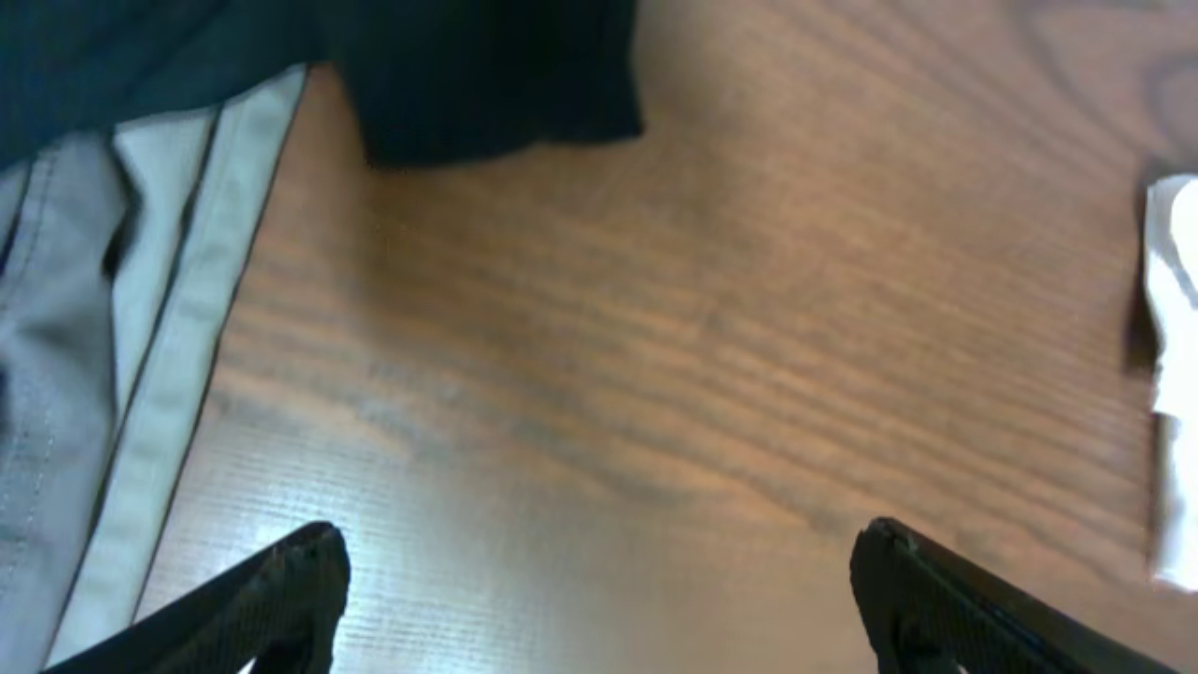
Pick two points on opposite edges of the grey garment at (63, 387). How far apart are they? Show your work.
Physical size ≈ 12.6 cm
Endpoints: (63, 141), (63, 605)
Size in pixels = 605 - 141 = 464 px
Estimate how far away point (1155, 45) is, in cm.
29.8
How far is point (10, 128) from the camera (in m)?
0.139
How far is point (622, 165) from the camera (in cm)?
22.2
